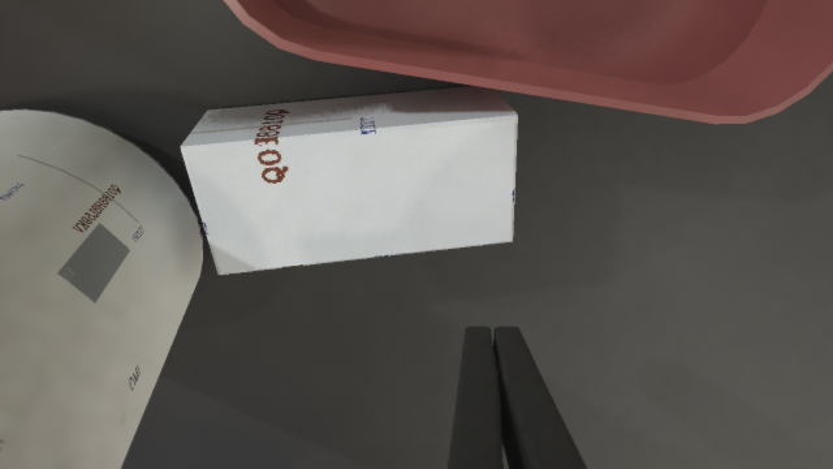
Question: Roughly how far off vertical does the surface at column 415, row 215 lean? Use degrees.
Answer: 90

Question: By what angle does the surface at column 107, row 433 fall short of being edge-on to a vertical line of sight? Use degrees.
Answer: 0

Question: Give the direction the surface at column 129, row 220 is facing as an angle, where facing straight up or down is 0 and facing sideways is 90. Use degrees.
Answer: 90

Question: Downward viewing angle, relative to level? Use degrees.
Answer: 59

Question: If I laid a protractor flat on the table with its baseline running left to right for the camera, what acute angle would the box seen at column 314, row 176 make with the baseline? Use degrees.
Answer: 3

